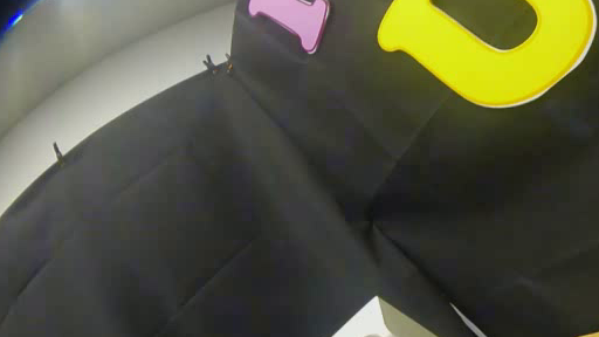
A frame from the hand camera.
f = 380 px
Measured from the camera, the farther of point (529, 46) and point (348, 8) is point (348, 8).
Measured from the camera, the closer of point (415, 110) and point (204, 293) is point (415, 110).
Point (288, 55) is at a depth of 832 mm.
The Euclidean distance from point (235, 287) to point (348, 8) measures 770 mm.
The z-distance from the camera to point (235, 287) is 954 mm.
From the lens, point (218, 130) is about 1166 mm away.
